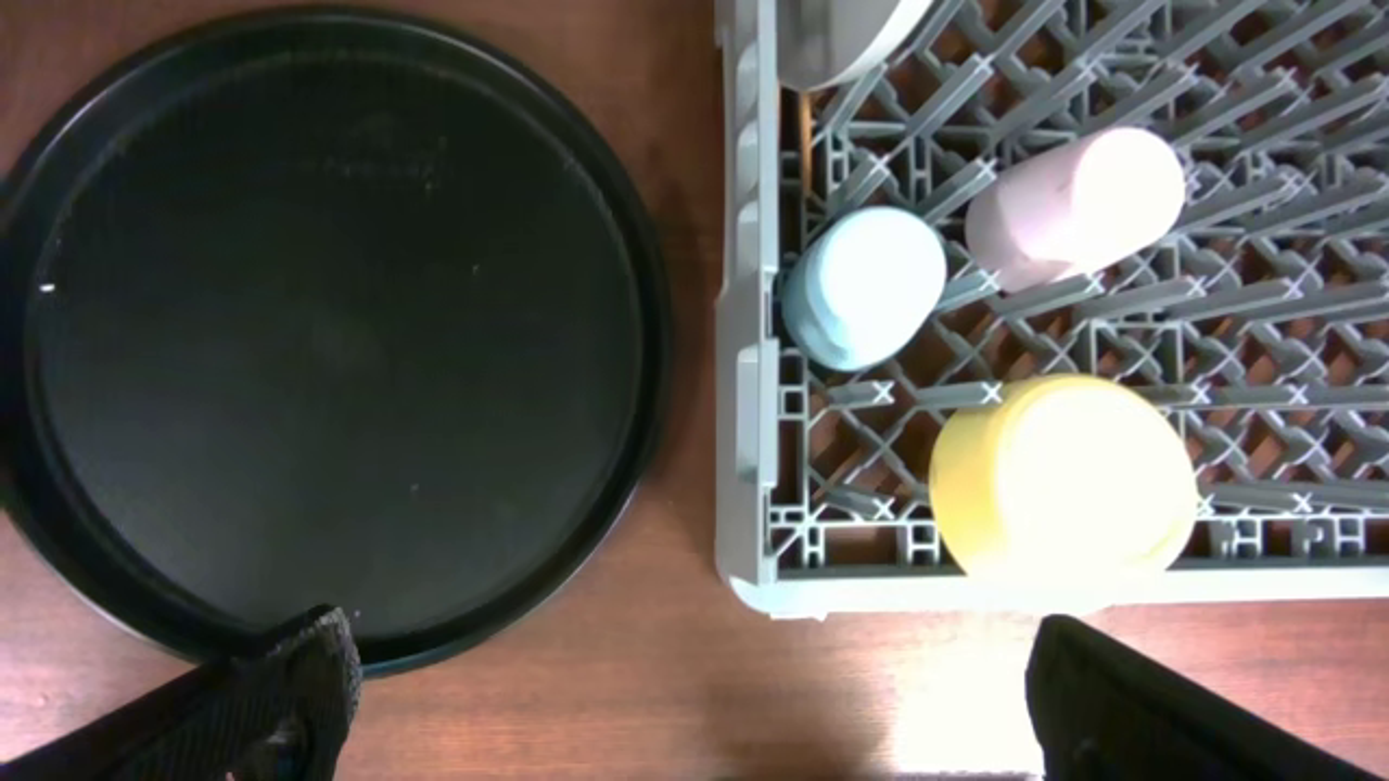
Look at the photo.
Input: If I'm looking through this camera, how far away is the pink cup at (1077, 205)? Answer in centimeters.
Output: About 32.4cm
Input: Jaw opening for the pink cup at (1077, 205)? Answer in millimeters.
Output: About 62mm
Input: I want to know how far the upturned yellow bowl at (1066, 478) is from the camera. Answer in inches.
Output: About 12.3in
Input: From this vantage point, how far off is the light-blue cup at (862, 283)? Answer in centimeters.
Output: About 31.4cm
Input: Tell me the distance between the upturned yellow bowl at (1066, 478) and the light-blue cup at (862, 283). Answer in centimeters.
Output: About 12.6cm
